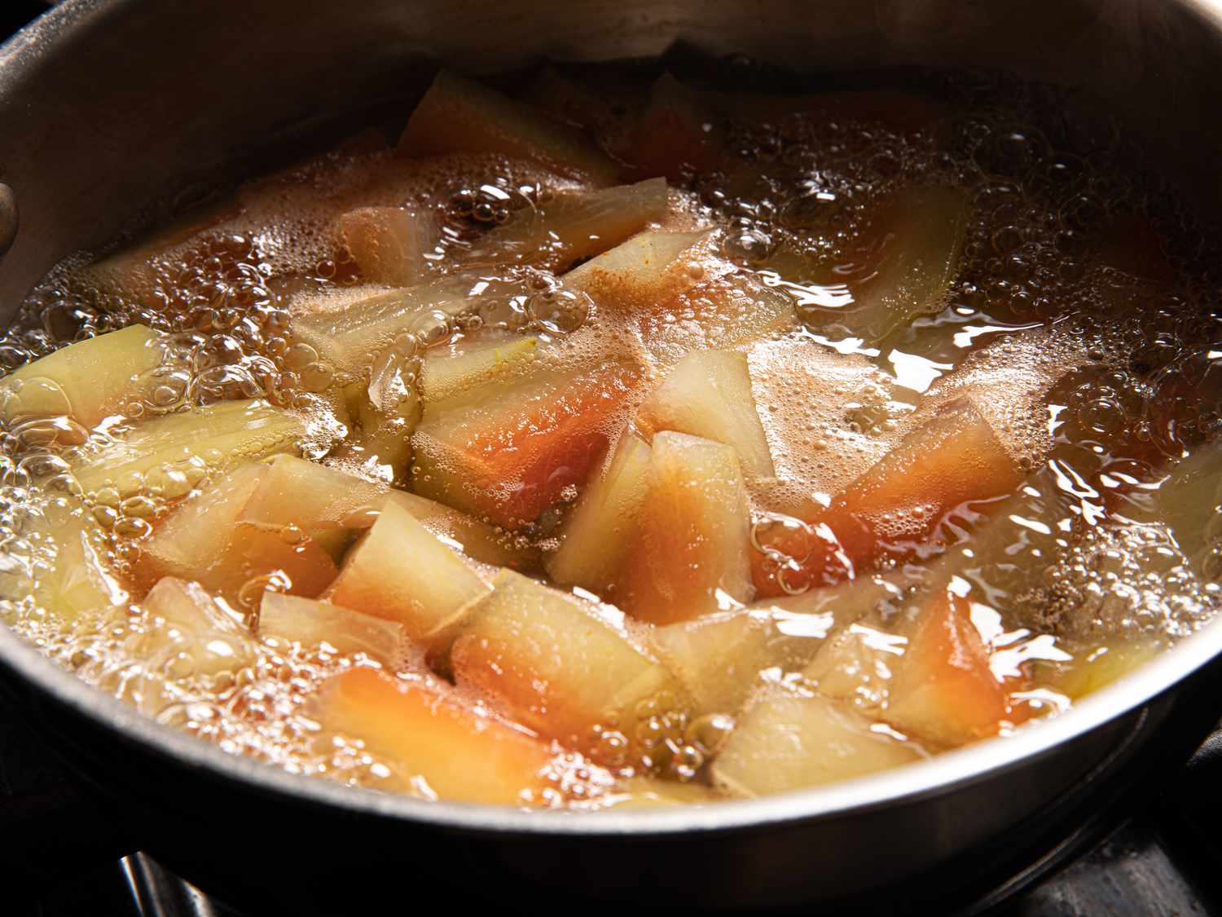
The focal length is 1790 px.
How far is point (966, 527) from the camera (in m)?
0.28
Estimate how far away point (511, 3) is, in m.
0.37
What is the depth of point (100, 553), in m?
0.28
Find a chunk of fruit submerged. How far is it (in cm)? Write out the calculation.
Pixel: (896, 500)
Opposite edges: (757, 586), (996, 437)
Apparent size = √((996 − 757)² + (586 − 437)²) = 282 px
Actual size ≈ 4.5 cm
Distance from the camera = focal length × actual size / apparent size = 1790 × 4.5 / 282 = 28.6 cm
